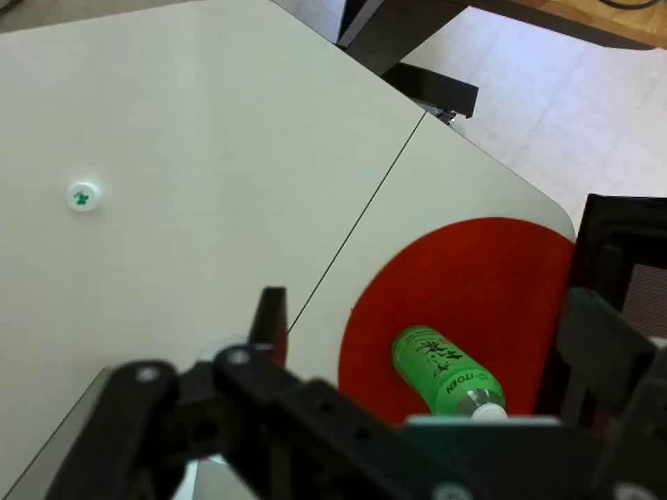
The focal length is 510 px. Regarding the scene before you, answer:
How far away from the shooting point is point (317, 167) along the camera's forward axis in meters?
0.578

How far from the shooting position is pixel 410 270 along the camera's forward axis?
2.025 feet

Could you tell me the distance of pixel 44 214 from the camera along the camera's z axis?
530 mm

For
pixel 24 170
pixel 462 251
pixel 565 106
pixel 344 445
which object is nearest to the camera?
pixel 344 445

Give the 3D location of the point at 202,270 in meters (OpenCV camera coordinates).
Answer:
(-0.146, 0.023, 0.568)

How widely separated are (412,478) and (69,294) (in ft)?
1.824

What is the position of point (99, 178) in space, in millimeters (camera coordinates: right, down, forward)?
(-247, -76, 536)

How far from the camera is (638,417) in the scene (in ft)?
0.293

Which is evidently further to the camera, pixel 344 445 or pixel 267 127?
pixel 267 127

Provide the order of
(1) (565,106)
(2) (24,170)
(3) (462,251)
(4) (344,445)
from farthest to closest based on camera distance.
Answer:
(1) (565,106) > (3) (462,251) > (2) (24,170) > (4) (344,445)

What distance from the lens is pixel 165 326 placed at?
56.7cm

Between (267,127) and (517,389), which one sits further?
(517,389)

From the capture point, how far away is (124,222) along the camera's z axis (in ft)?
1.793

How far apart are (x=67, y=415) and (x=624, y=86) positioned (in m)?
1.714

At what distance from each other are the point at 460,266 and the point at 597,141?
1212mm

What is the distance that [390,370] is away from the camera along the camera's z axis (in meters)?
0.627

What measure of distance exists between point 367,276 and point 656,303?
1.062 ft

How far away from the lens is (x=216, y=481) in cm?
55.1

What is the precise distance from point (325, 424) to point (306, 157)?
506 millimetres

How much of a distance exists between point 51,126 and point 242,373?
51.5 centimetres

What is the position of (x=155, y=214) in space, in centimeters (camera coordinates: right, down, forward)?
(-19.3, -3.8, 55.1)

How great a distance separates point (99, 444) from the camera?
0.088 meters

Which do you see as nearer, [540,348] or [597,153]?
[540,348]
